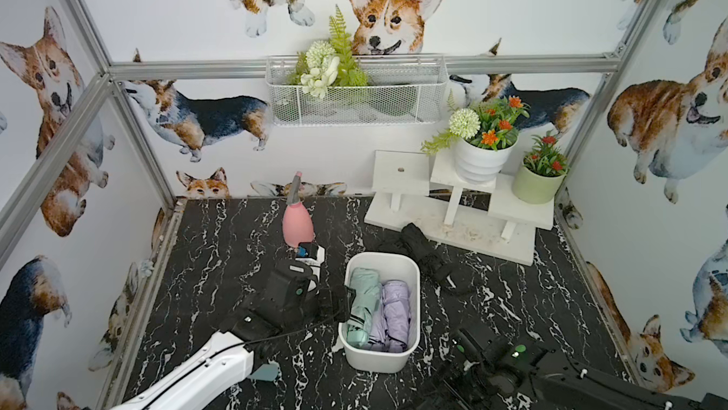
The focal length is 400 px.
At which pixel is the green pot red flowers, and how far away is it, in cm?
(538, 176), 93.7 cm
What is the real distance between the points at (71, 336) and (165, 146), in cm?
58.3
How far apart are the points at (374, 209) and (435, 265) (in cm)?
26.2
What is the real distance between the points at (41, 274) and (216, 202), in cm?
56.2
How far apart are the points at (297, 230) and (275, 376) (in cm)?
38.2
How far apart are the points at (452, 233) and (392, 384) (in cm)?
46.2
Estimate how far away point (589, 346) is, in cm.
92.9
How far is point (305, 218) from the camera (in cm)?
107.9
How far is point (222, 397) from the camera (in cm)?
86.5
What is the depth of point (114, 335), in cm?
98.0
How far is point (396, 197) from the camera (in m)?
1.160
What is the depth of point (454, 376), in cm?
75.6
